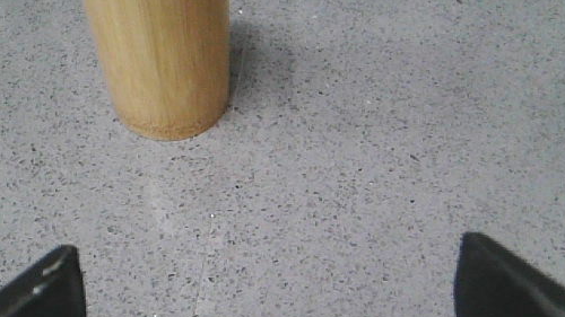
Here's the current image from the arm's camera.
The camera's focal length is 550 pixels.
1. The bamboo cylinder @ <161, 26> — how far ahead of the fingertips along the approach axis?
18.0 cm
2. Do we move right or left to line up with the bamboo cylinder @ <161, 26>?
left
